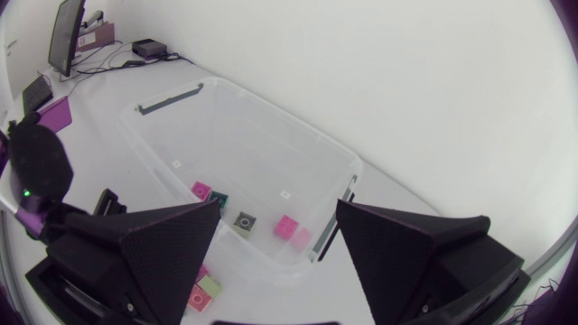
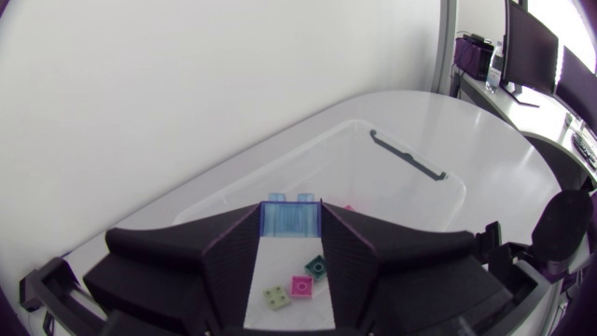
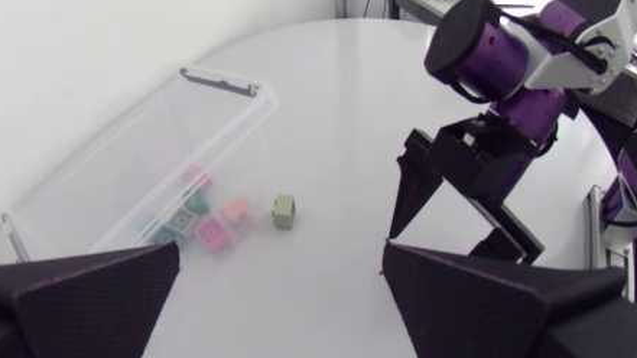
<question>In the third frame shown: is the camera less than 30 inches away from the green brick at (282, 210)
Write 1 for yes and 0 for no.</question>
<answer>1</answer>
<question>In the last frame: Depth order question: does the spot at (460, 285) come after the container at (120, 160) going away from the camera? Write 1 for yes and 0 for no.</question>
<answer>0</answer>
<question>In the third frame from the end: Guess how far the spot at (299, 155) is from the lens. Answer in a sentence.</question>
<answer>Along the camera's viewing axis, the spot at (299, 155) is 12.3 inches out.</answer>
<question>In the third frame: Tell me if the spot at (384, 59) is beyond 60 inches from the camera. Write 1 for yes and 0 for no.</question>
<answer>0</answer>
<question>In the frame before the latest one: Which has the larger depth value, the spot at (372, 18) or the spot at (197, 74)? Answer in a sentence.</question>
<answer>Of the spot at (372, 18) and the spot at (197, 74), the more remote from the camera is the spot at (372, 18).</answer>
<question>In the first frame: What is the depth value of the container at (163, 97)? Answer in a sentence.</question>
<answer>In camera coordinates, the container at (163, 97) has a depth of 10.2 inches.</answer>
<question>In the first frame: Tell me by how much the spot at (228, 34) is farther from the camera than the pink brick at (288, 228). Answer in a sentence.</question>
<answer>Taking the pink brick at (288, 228) as the reference, the spot at (228, 34) is farther away by 11.7 inches.</answer>
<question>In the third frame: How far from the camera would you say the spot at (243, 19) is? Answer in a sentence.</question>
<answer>From where the picture was taken, the spot at (243, 19) is about 33.5 inches away.</answer>
